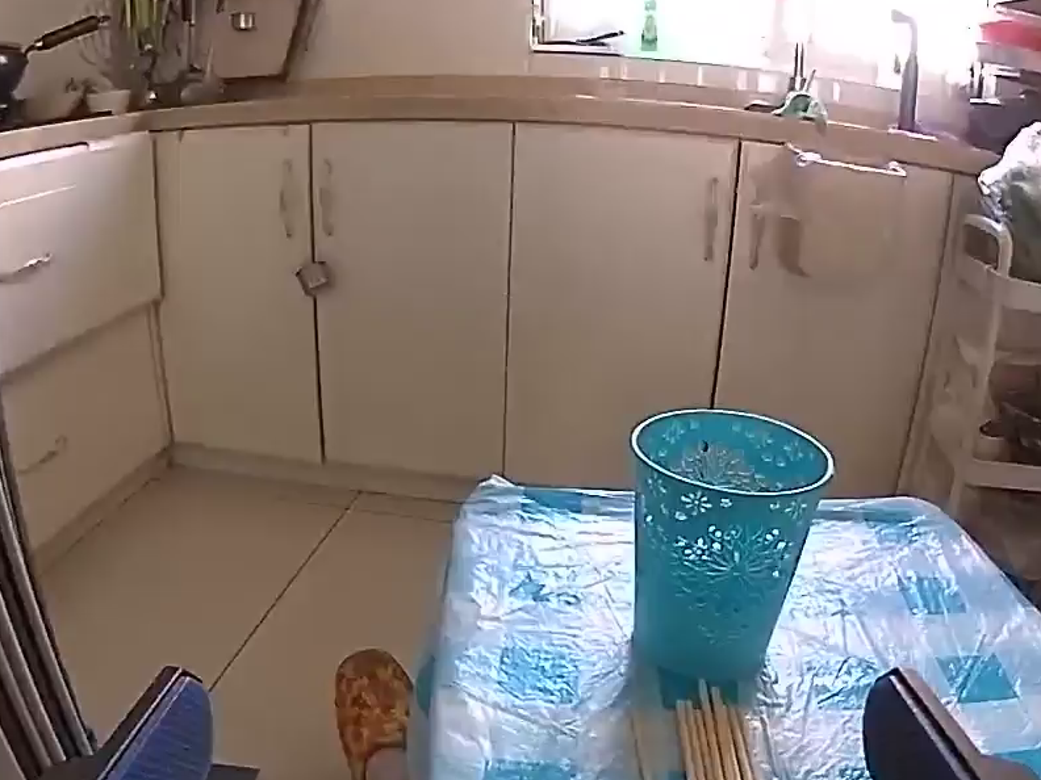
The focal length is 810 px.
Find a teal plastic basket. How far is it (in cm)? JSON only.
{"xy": [710, 592], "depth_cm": 51.0}
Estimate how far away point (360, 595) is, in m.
1.325
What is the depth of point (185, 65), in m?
1.668
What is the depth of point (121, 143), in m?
1.266
